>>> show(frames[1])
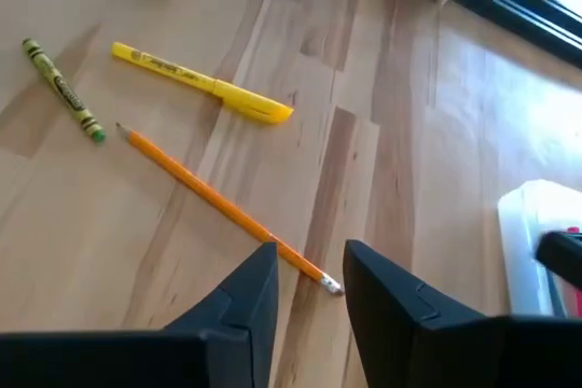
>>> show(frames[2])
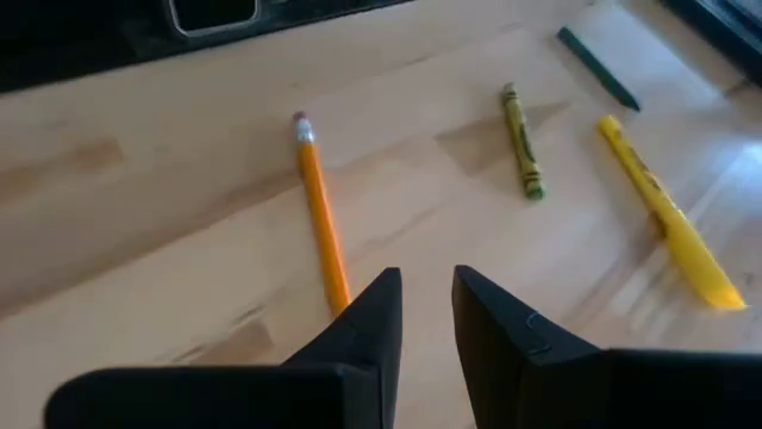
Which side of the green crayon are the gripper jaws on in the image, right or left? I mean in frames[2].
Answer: Left.
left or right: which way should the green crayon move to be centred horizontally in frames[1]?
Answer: Right.
